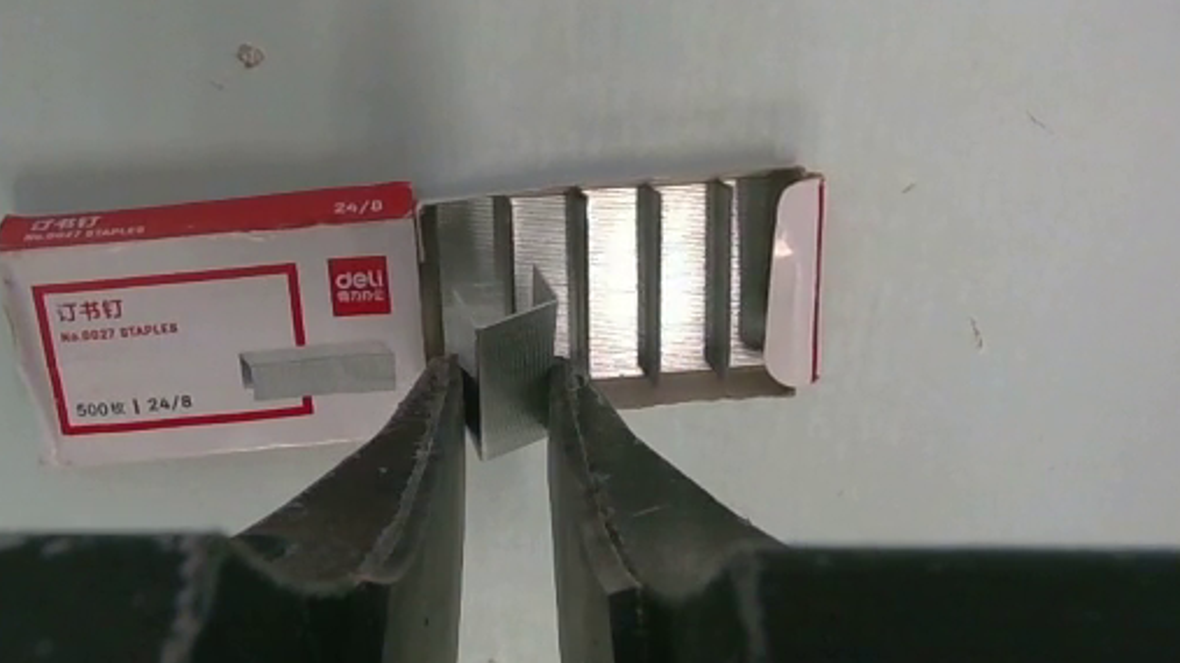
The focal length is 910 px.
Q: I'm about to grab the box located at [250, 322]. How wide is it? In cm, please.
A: Roughly 4.2 cm.
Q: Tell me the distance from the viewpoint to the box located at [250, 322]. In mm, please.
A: Close to 150 mm.
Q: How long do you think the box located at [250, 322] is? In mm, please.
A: It's 66 mm long.
